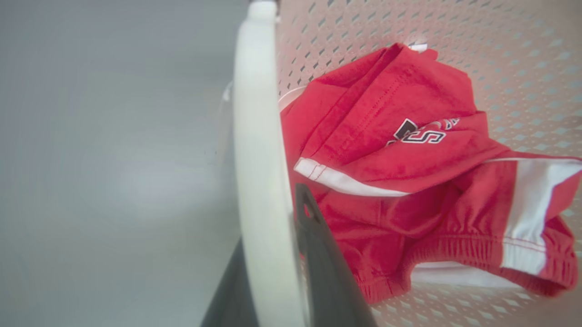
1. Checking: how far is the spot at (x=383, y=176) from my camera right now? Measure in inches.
About 6.3in.
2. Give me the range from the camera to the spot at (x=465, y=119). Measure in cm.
About 16.7cm.
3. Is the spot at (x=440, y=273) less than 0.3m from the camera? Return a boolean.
True
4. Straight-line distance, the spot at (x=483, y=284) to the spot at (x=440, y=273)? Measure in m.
About 0.032m.
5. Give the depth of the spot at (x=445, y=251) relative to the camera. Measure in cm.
About 14.3cm.
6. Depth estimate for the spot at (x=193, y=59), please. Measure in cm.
About 22.1cm.
